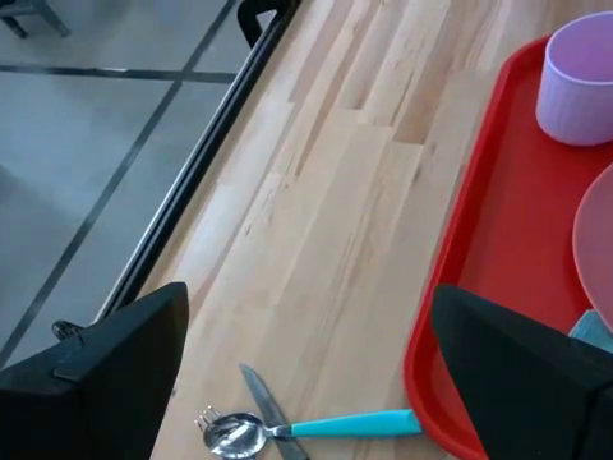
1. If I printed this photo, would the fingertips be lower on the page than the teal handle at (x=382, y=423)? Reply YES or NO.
NO
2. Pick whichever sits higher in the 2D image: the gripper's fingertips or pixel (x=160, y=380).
the gripper's fingertips
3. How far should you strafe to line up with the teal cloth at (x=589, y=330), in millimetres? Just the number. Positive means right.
235
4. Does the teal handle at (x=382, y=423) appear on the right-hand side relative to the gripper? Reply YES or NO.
YES
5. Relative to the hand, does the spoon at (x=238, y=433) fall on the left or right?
left
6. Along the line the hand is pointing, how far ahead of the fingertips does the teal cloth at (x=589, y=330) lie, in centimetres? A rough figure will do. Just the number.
18
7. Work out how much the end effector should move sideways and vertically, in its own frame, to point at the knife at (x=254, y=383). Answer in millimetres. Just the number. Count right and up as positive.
-35, -225
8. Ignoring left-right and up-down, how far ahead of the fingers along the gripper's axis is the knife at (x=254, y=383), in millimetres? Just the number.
238
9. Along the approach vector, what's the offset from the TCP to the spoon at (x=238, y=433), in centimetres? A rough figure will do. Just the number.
20
